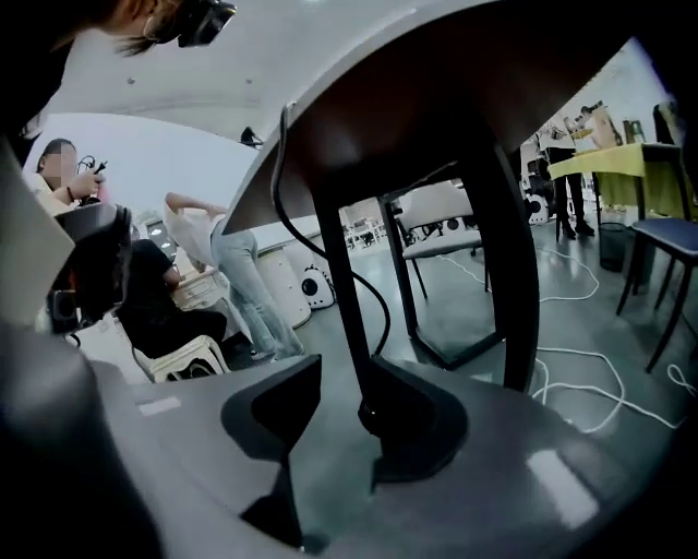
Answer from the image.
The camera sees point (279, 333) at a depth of 36 in.
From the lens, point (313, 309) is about 66 in away.
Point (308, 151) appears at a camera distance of 6 in.
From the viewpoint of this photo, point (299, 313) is 56 in away.
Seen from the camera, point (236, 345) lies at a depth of 55 in.
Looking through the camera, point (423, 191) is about 38 in away.
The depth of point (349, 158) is 8 in.
